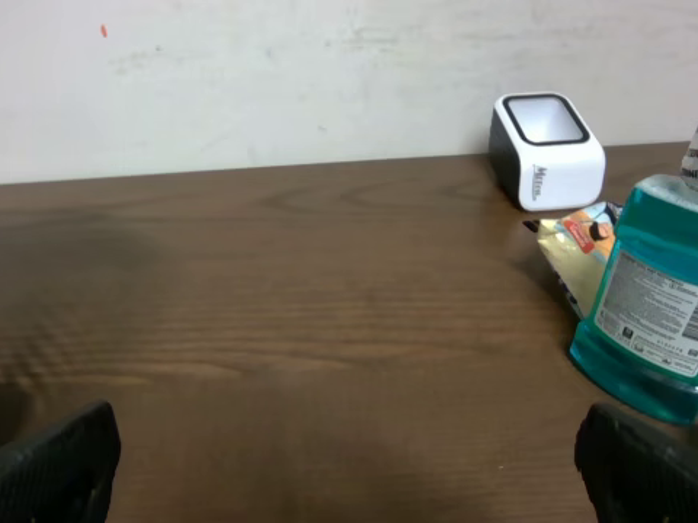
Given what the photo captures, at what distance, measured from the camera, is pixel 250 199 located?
1.719 ft

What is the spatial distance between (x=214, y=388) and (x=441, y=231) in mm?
260

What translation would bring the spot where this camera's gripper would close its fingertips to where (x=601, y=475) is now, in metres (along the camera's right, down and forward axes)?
(0.050, 0.006, -0.007)

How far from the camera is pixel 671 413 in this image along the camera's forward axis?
0.881 feet

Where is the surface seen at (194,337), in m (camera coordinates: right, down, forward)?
(-0.114, 0.056, 0.345)

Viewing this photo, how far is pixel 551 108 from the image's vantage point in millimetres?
503

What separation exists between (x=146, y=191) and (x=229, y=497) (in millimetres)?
408

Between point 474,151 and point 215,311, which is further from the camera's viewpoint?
point 474,151

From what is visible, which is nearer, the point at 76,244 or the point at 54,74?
the point at 76,244

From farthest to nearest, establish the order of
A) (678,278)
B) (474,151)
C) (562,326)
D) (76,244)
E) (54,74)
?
(474,151) > (54,74) > (76,244) > (562,326) > (678,278)

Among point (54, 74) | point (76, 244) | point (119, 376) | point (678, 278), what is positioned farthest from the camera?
point (54, 74)

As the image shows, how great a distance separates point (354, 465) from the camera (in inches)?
10.17

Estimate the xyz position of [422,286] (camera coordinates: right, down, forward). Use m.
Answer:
(0.060, 0.021, 0.388)

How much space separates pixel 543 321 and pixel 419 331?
93 mm

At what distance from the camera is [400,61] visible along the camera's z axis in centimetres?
54.8

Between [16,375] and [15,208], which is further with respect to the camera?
[15,208]

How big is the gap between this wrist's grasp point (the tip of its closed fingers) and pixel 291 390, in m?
0.216

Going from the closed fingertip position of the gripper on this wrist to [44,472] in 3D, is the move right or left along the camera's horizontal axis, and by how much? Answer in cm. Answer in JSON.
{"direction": "left", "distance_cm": 4.5}

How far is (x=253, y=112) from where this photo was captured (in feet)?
1.851

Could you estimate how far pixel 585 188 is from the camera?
47.5 centimetres

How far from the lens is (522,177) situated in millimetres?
463

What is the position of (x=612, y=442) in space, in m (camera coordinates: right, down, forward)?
(0.048, 0.033, 0.085)

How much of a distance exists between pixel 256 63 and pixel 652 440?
54.7 cm

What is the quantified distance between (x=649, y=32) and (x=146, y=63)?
58.3 centimetres

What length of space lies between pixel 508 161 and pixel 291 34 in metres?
0.275

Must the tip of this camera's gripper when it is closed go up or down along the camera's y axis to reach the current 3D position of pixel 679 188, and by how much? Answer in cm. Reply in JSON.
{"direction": "up", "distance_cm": 7.0}

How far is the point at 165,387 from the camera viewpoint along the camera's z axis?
30.6 cm
